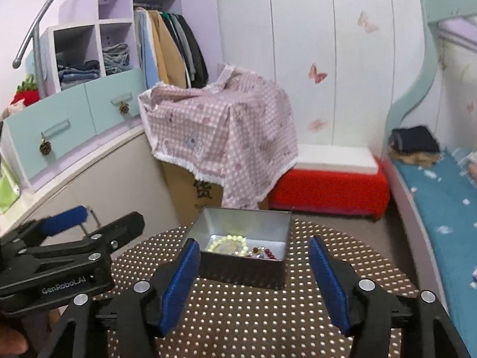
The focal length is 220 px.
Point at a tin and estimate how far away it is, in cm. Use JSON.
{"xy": [245, 266], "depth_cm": 27.2}
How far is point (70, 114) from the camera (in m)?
0.614
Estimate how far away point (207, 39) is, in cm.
122.9
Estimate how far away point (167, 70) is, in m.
1.002
